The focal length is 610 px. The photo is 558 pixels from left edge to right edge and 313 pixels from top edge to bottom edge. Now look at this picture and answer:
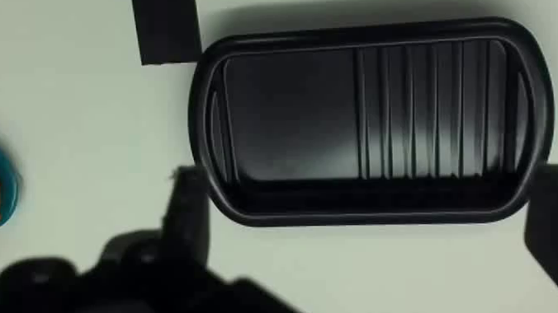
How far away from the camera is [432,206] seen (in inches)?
18.13

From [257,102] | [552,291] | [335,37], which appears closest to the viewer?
[335,37]

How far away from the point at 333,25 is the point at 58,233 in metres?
0.303

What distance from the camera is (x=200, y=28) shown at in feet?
1.475

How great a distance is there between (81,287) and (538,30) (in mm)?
400

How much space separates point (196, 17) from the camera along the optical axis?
44.6 cm

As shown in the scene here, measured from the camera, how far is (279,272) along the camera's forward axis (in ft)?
1.727

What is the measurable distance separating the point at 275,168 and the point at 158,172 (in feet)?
0.326

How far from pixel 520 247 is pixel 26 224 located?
416 millimetres

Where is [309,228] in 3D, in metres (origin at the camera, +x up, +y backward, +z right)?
(-0.059, -0.506, 0.025)

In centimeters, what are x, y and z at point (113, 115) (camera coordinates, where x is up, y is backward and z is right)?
(3.3, -48.4, -13.4)

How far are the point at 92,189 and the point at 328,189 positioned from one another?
200mm

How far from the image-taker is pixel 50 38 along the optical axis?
463mm

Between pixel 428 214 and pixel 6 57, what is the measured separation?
1.156ft

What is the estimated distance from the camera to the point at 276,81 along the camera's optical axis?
1.481 feet

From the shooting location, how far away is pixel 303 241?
1.680 ft

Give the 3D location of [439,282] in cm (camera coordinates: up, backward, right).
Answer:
(-10.4, -51.4, 13.1)

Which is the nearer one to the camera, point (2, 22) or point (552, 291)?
point (2, 22)

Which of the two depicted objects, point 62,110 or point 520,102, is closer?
point 520,102

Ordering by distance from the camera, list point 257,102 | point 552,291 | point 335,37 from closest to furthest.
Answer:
point 335,37
point 257,102
point 552,291

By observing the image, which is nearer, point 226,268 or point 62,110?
point 62,110

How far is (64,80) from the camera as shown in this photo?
18.72 inches

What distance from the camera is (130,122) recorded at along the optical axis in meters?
0.484
